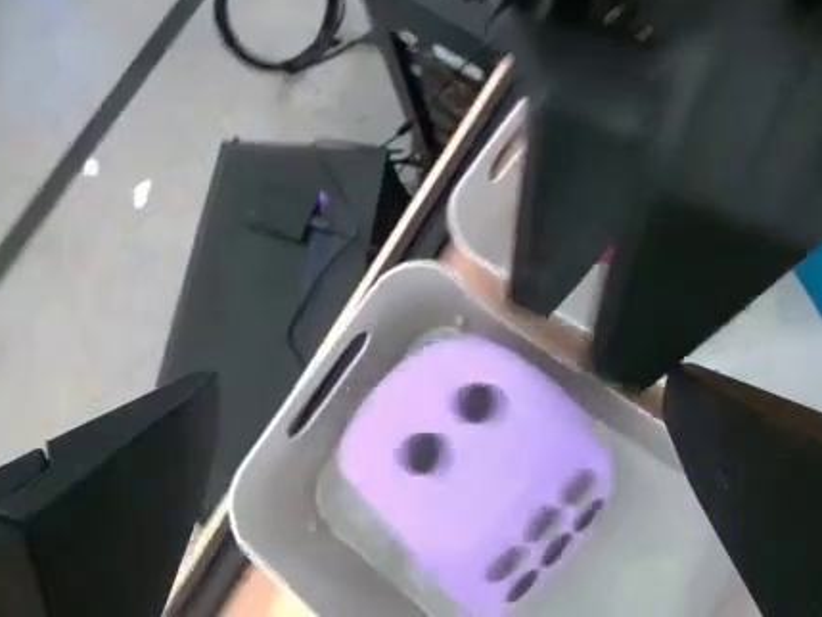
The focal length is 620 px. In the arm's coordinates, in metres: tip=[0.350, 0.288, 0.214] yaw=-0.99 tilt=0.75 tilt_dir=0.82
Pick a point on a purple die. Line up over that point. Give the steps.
Purple die: at (474, 455)
Going straight down, the gripper lands at: (486, 453)
Offset right in the picture ≈ -0.004 m
Offset up in the picture ≈ -0.001 m
Picture right, in the arm's axes = (cos(yaw), sin(yaw)) = (cos(-0.99), sin(-0.99)) = (0.549, -0.836)
Picture up, in the arm's axes = (-sin(yaw), cos(yaw)) = (0.836, 0.549)
Move = offset right * picture right + offset up * picture up = -0.004 * (0.549, -0.836) + (-0.001) * (0.836, 0.549) = (-0.003, 0.003) m
New position = tip + move = (0.350, 0.288) + (-0.003, 0.003) = (0.347, 0.291) m
Distance to move = sqrt((-0.003)^2 + 0.003^2) = 0.004 m
Already lined up (within 0.02 m)? 0.004 < 0.02, so yes
